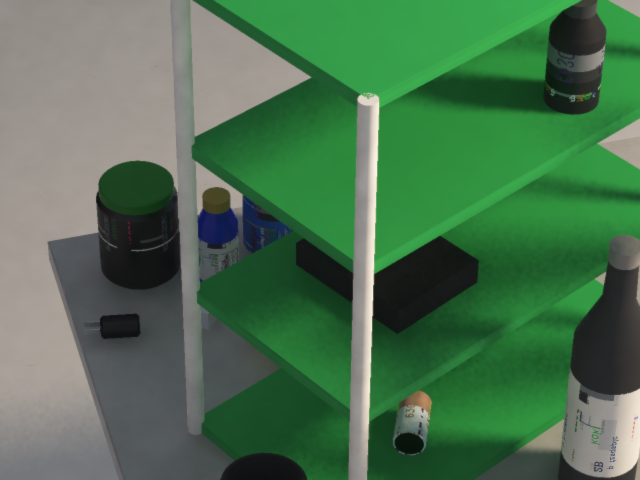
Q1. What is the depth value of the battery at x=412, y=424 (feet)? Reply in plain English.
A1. It's roughly 7.0 feet from the lens.

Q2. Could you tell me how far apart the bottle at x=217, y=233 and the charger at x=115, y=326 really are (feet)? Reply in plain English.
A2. Somewhere around 0.5 feet.

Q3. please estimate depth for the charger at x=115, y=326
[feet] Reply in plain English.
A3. About 7.5 feet.

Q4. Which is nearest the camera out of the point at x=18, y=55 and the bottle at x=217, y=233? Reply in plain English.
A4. The bottle at x=217, y=233 is closest.

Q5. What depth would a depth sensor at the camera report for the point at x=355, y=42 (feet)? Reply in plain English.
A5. 5.9 feet from the camera.

